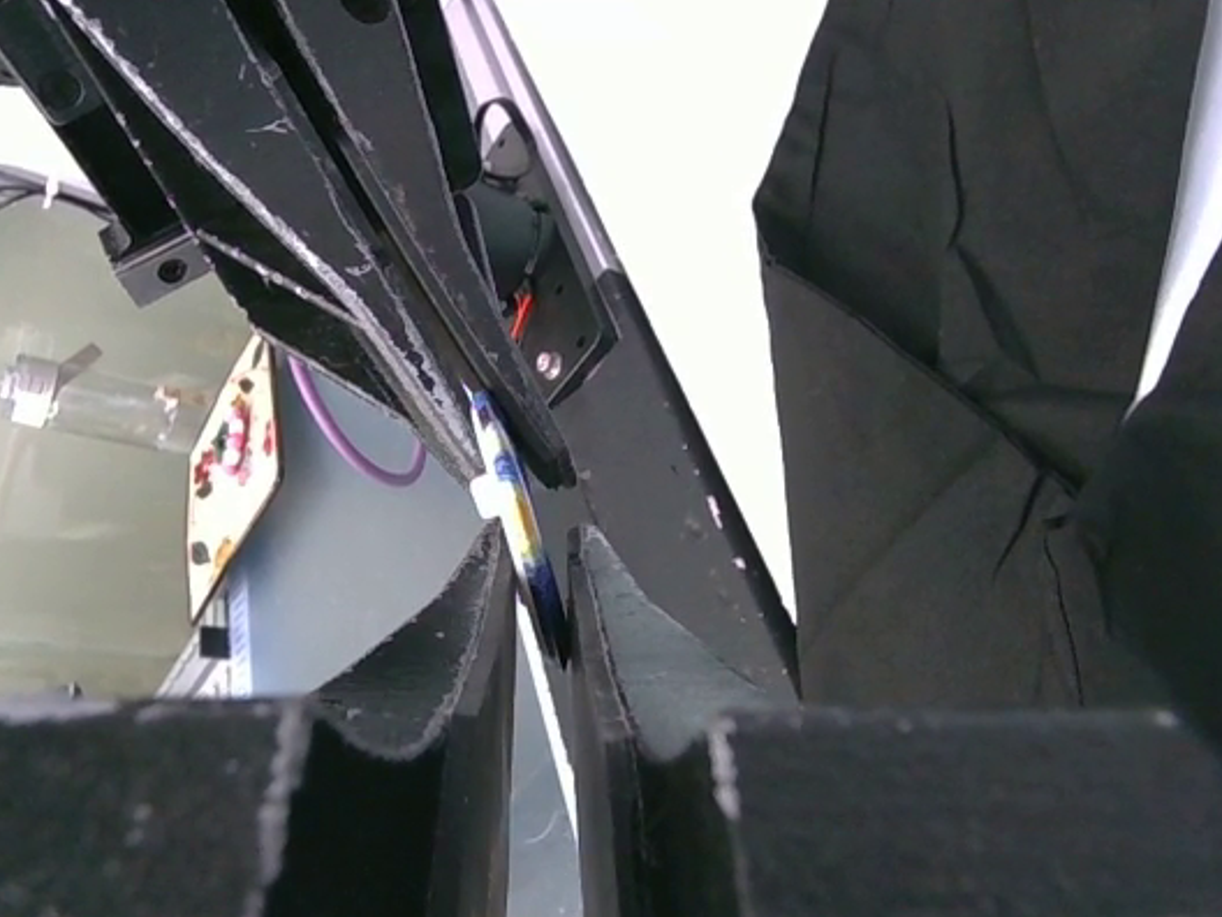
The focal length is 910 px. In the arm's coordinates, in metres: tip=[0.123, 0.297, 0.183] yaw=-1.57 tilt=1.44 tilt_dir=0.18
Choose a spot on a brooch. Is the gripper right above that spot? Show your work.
Brooch: at (510, 494)
Where the gripper would land: (1027, 659)
Error right in the image ≈ 0.012 m (measured parallel to the ground, though from here the point appears left of the landing spot)
Error up in the image ≈ 0.000 m
Image right, in the arm's axes = (cos(yaw), sin(yaw)) = (cos(-1.57), sin(-1.57)) = (0.001, -1.000)
Image up, in the arm's axes = (-sin(yaw), cos(yaw)) = (1.000, 0.001)
Move = error right × image right + error up × image up = 0.012 × (0.001, -1.000) + 0.000 × (1.000, 0.001) = (0.000, -0.012) m
Goal = tip + move = (0.123, 0.297) + (0.000, -0.012) = (0.123, 0.285) m
Length of the move = √(0.000² + (-0.012)²) = 0.012 m
Lined up (within 0.02 m)? 0.012 < 0.02, so yes
